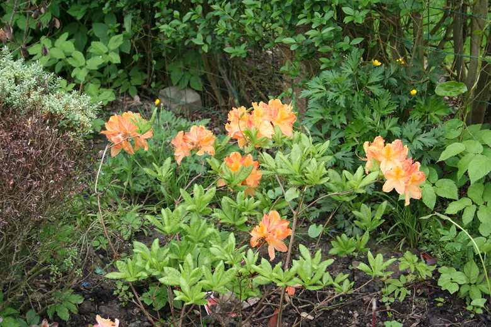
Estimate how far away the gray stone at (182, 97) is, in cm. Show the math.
Opposite edges: (158, 97), (201, 101)
Real size ≈ 39.7 cm
Size in the image = √((201 − 158)² + (101 − 97)²) = 43 px
Focal length ≈ 520 px
Distance from the camera = focal length × real size / size in the image = 520 × 39.7 / 43 = 480.1 cm
